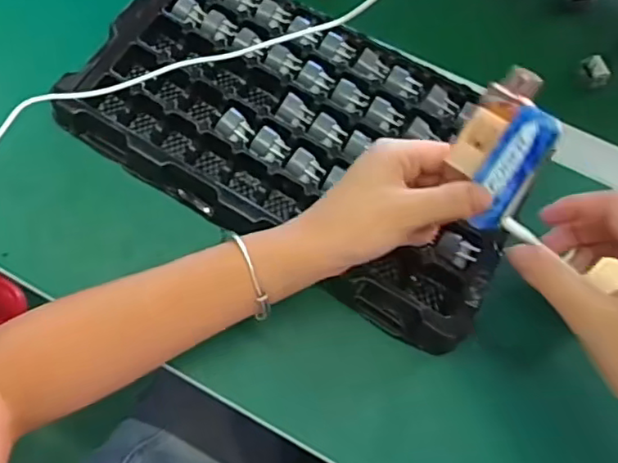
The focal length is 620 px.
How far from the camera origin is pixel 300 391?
1.499ft

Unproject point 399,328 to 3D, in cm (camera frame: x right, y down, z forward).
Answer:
(6.3, 6.7, 47.3)

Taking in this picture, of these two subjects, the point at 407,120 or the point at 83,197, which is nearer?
the point at 83,197

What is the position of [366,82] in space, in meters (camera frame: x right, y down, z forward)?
(0.048, -0.128, 0.517)

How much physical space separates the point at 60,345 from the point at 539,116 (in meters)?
0.33

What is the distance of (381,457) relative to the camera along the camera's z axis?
45.5 cm

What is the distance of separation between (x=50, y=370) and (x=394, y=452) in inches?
9.41

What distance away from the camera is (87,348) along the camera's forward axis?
414 mm

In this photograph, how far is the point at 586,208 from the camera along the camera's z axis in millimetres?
365

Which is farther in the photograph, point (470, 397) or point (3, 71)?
point (3, 71)

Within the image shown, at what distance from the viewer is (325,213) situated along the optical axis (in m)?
0.40

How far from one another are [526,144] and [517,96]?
2.9 centimetres

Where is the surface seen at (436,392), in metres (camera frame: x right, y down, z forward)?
(0.089, 0.111, 0.474)

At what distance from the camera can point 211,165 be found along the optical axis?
0.49 m

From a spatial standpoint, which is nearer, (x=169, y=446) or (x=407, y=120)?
(x=407, y=120)

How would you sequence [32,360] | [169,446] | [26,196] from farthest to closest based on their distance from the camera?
[169,446]
[26,196]
[32,360]

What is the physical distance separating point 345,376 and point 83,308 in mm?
191

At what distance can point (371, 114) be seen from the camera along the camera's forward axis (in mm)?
514

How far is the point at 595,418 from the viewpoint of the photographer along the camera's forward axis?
18.12 inches

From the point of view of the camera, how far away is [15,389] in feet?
1.29

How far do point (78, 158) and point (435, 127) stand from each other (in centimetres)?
28.9

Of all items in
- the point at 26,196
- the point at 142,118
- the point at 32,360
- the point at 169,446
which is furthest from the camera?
the point at 169,446

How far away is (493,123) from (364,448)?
9.34 inches
